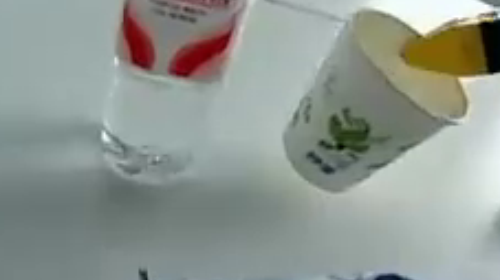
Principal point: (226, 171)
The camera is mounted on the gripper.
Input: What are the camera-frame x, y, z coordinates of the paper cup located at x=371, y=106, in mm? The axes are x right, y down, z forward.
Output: (52, -32, 204)
